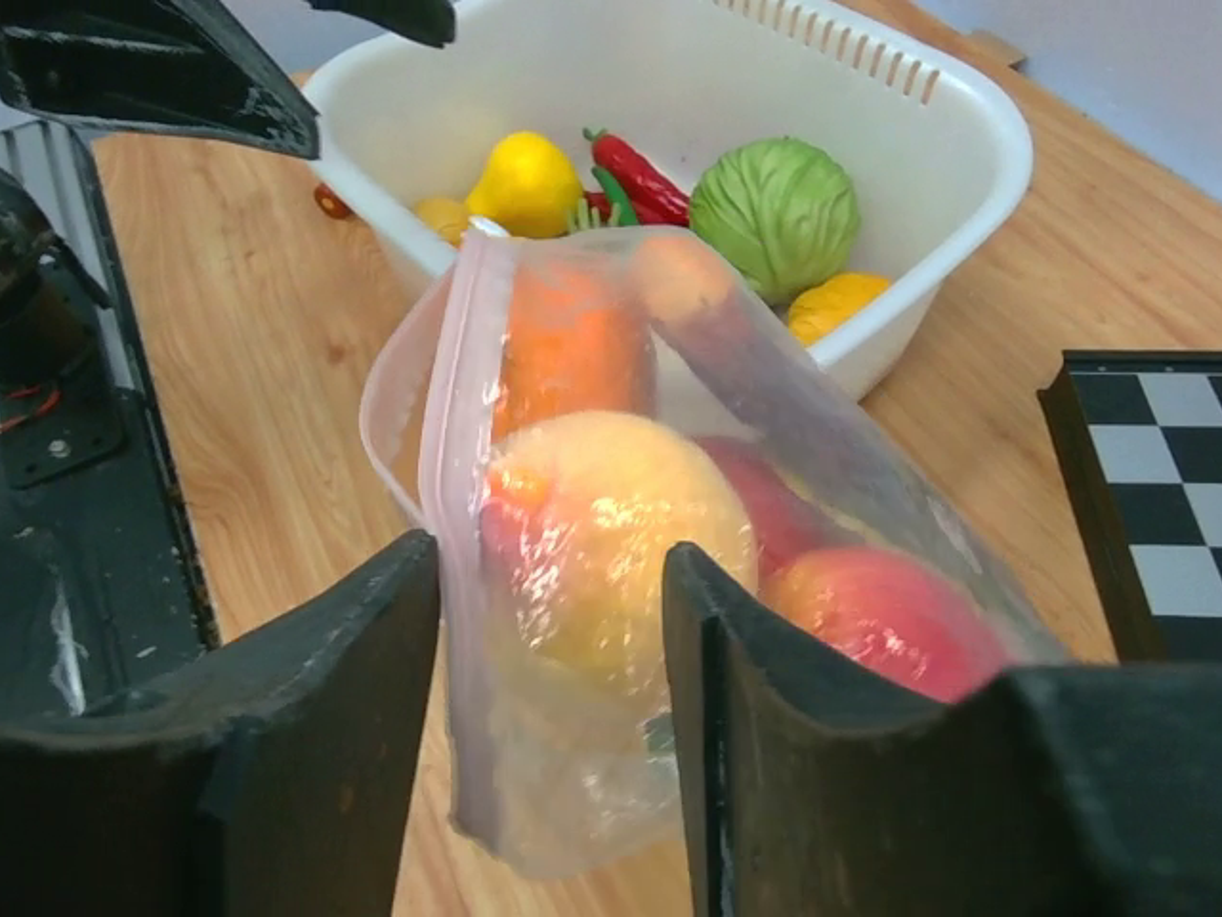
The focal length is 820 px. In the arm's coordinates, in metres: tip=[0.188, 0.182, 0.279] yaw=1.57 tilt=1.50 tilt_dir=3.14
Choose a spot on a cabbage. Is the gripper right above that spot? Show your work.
Cabbage: at (772, 199)
Spot straight below the gripper: (550, 560)
Gap right in the image ~ 0.107 m
Gap up in the image ~ 0.311 m
Image right, in the arm's axes = (cos(yaw), sin(yaw)) = (cos(1.57), sin(1.57)) = (0.001, 1.000)
Image up, in the arm's axes = (-sin(yaw), cos(yaw)) = (-1.000, 0.001)
Move = gap right * image right + gap up * image up = 0.107 * (0.001, 1.000) + 0.311 * (-1.000, 0.001) = (-0.311, 0.107) m
Target = tip + move = (0.188, 0.182) + (-0.311, 0.107) = (-0.123, 0.289) m
Length of the move = sqrt((-0.311)**2 + 0.107**2) = 0.329 m
Lined up (within 0.02 m)? 0.329 >= 0.02, so no
